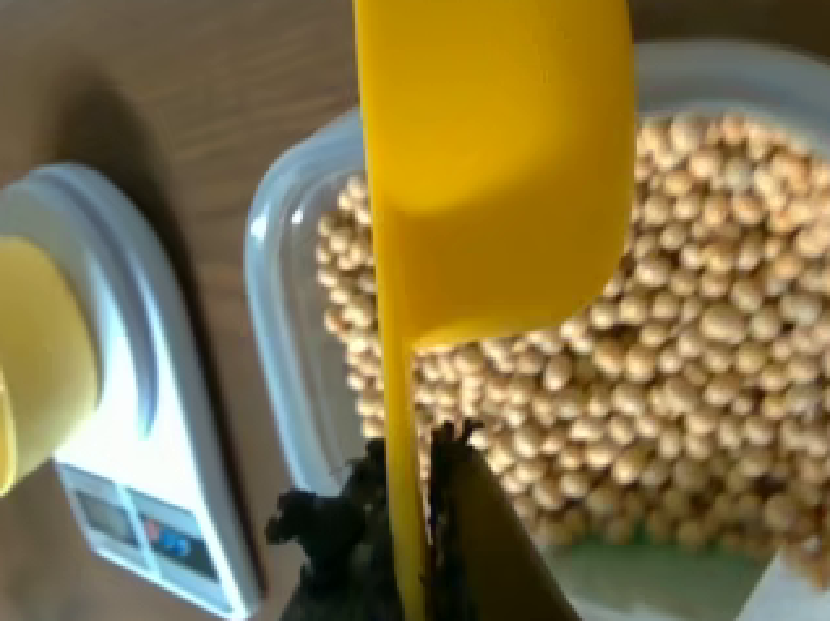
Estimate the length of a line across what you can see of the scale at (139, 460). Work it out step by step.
Real size ≈ 22.1 cm
Edges: (54, 166), (184, 596)
Apparent size = √((184 − 54)² + (596 − 166)²) = 449 px
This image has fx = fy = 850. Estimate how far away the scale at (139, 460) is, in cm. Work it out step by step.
Distance from the camera = focal length × real size / apparent size = 850 × 22.1 / 449 = 41.8 cm
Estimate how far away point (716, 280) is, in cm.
17.3
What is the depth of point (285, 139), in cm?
31.1
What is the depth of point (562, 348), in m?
0.188
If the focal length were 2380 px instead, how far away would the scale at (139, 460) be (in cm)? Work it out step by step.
Distance from the camera = focal length × real size / apparent size = 2380 × 22.1 / 449 = 117.1 cm
